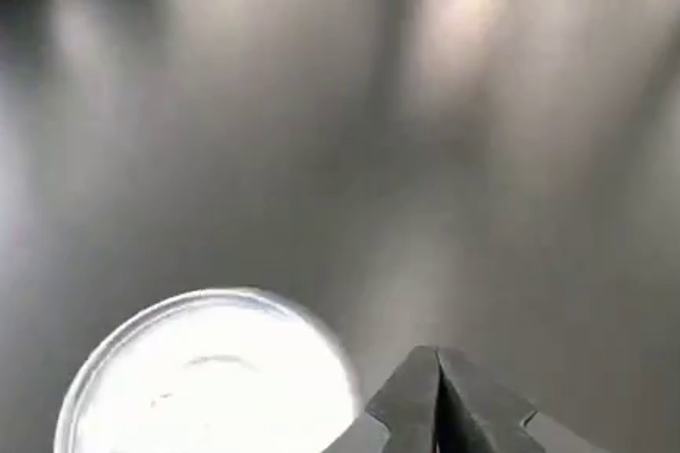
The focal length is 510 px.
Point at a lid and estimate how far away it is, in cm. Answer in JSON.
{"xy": [208, 387], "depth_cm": 17.9}
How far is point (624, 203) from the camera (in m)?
0.23
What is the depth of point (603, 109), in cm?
25.3
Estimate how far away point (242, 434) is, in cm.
17.4
